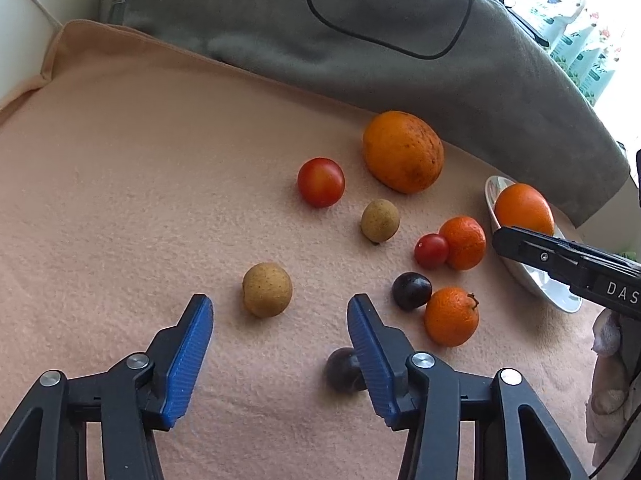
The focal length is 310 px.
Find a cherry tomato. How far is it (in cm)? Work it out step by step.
Position in the image: (321, 182)
Endpoints: (310, 160), (332, 204)
Span in pixels = √((332 − 310)² + (204 − 160)²) = 49 px
Real span ≈ 3.2 cm
Distance = focal length × real span ÷ span in pixels = 310 × 3.2 ÷ 49 = 20.2 cm
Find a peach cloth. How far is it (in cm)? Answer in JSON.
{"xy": [127, 186], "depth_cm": 16.6}
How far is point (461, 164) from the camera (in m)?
0.317
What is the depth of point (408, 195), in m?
0.250
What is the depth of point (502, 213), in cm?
24.1
